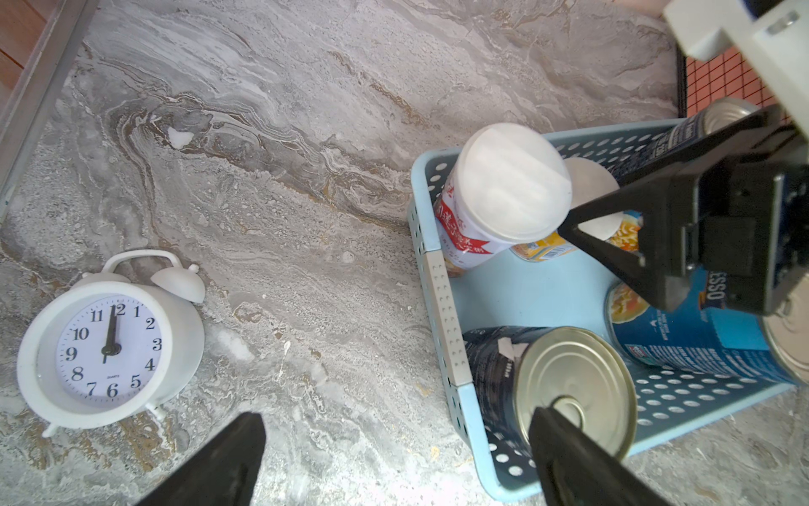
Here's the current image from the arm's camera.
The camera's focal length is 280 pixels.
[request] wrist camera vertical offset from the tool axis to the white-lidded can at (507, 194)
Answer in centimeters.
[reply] up 5 cm
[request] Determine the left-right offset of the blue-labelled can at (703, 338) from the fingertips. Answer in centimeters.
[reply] right 22 cm
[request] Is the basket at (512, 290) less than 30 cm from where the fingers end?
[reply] yes
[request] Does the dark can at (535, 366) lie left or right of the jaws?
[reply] right
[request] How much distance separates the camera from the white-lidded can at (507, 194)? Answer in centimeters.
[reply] about 15 cm
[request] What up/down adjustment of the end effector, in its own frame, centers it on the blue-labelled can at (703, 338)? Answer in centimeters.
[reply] down 5 cm
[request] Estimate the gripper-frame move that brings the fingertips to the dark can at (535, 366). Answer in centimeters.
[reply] right 7 cm, down 3 cm, forward 5 cm
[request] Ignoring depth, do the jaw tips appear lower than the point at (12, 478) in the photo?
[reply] no
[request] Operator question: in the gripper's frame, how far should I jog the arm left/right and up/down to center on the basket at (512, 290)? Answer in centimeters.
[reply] right 11 cm, down 6 cm
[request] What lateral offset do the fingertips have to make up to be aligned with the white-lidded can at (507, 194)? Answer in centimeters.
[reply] right 6 cm
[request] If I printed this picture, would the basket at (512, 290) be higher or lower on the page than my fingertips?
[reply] higher
